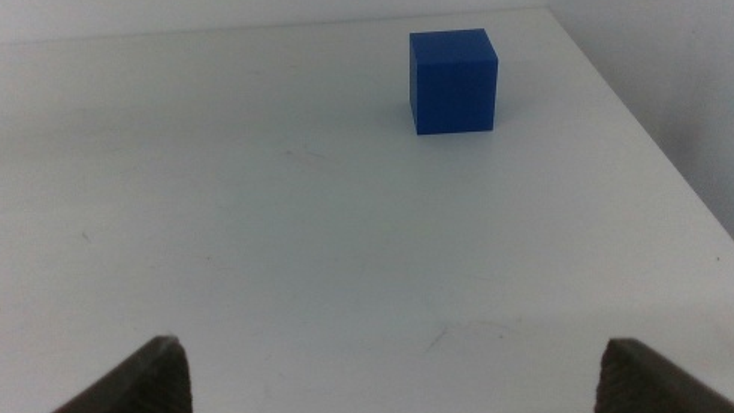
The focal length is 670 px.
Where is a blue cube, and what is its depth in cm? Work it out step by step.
Location: (453, 60)
Edge pixels: (453, 30), (453, 132)
Size in pixels = 132 - 30 = 102 px
True size ~ 6.9 cm
Depth = focal length * true size / size in pixels = 670 * 6.9 / 102 = 45.3 cm
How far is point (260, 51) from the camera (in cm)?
58.1
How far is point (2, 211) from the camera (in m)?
0.40
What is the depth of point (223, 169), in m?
0.43
